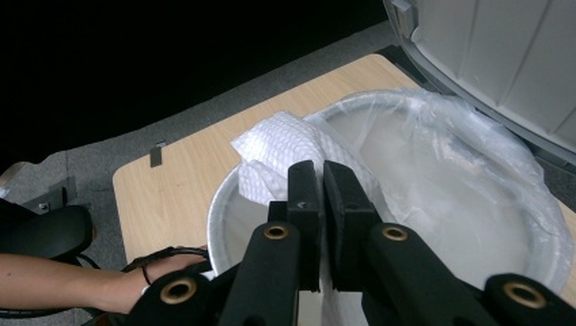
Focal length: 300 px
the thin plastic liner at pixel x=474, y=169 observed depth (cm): 21.1
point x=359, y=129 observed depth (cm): 25.5
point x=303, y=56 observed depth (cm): 142.4
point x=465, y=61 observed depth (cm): 19.0
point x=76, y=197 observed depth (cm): 134.0
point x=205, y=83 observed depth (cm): 127.4
